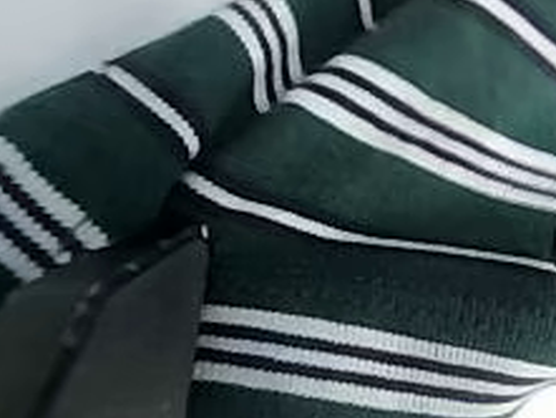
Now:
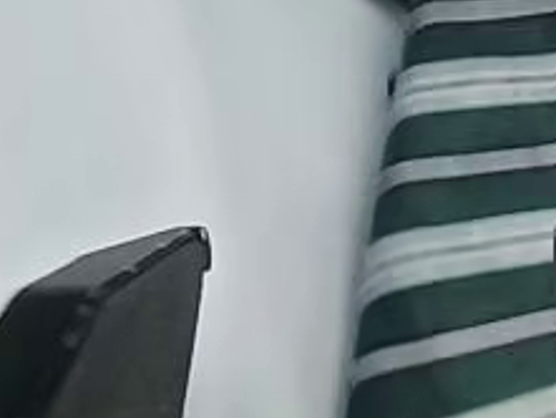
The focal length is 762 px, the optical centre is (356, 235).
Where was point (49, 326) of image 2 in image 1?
on the gripper
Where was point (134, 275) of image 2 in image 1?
on the gripper
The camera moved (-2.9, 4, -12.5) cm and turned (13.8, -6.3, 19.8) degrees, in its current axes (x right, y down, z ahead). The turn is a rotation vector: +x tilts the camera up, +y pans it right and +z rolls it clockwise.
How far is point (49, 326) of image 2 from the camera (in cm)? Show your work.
In image 1: it moves with the camera, so can't triangulate
Depth by eye ≈ 6.7 cm
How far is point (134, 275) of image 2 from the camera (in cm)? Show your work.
In image 1: it moves with the camera, so can't triangulate
Depth by eye ≈ 7.8 cm
